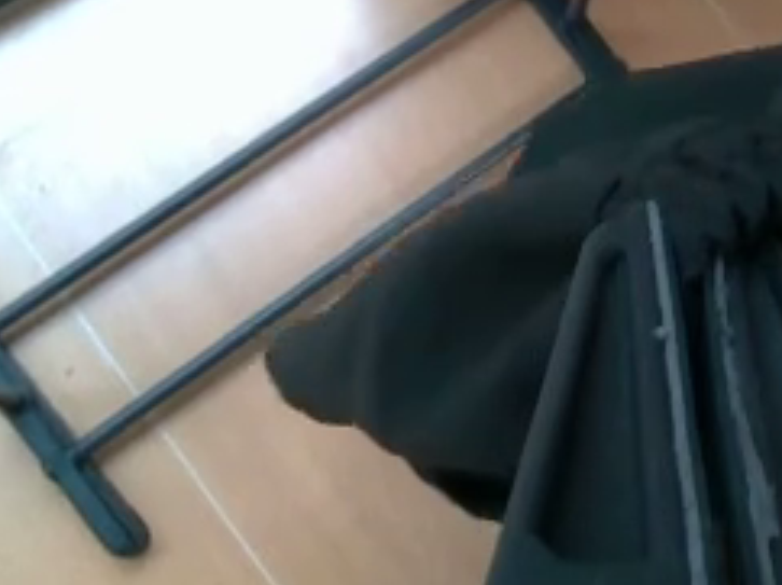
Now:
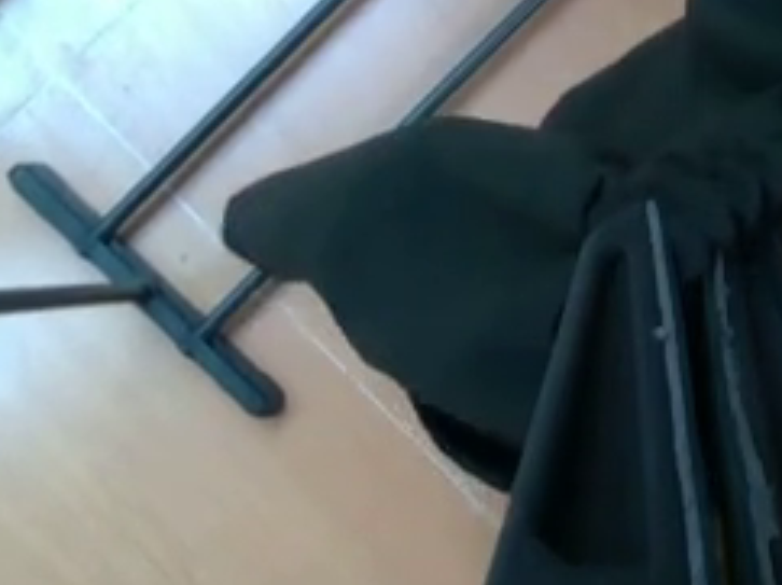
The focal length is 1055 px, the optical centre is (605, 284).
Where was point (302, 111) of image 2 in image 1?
[227, 239]
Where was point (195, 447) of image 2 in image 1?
[36, 583]
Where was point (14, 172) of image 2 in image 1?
out of view
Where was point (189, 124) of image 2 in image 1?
[103, 233]
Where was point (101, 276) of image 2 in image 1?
out of view
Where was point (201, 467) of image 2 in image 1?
out of view
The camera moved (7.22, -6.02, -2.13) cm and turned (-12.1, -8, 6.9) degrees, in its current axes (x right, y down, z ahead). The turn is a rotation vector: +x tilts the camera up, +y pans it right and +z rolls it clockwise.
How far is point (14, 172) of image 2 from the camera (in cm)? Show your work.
Same point in image 1: out of view, so can't triangulate
Estimated depth ~ 118.0 cm
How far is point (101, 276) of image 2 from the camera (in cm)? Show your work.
Same point in image 1: out of view, so can't triangulate
Estimated depth ~ 118.9 cm
